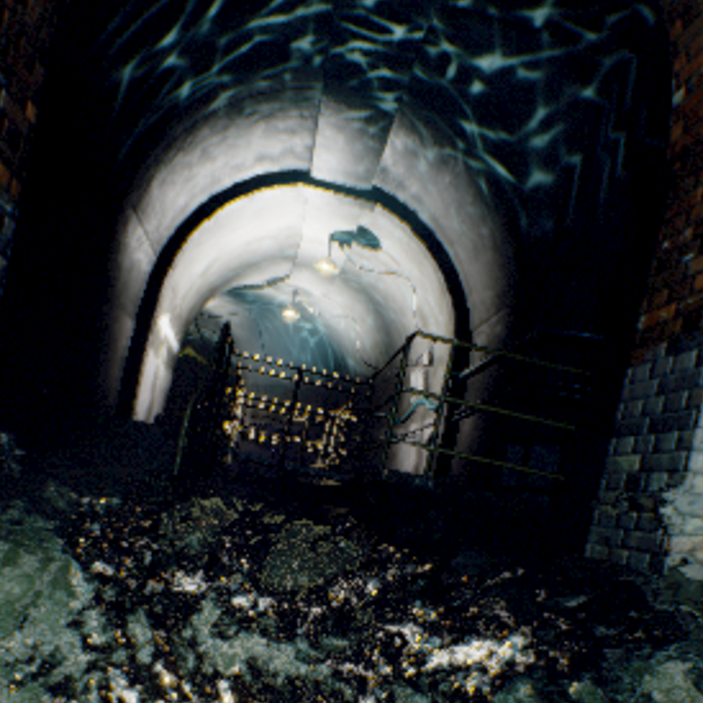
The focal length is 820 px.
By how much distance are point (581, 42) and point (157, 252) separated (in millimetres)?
5791

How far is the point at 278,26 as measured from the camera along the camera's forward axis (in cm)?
831

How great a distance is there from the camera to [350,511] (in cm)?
1162

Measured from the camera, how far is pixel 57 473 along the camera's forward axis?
675cm

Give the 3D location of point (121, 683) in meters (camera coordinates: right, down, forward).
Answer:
(-0.60, 0.86, 1.98)

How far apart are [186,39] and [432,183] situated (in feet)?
12.5

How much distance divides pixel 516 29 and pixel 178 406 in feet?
85.8

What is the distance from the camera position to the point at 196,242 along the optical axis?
12604 millimetres

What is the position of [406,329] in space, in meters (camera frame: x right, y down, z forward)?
(0.98, -0.25, 15.50)

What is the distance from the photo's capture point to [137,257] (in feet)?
33.8

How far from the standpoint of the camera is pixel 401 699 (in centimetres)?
250

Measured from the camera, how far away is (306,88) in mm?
9527

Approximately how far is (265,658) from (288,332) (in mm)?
17706

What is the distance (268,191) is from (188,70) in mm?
3397

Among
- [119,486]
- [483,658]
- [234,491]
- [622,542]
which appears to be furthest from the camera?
[234,491]

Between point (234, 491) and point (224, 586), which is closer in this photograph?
point (224, 586)

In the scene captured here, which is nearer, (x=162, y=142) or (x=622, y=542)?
(x=622, y=542)

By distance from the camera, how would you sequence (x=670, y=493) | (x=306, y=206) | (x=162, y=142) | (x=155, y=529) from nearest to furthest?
1. (x=670, y=493)
2. (x=155, y=529)
3. (x=162, y=142)
4. (x=306, y=206)

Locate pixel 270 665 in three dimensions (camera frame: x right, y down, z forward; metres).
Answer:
(-0.27, 1.05, 2.58)

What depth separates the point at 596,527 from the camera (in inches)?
166

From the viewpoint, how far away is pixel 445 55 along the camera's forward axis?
8.33 meters

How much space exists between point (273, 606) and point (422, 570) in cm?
355

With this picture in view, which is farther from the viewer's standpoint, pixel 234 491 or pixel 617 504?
pixel 234 491
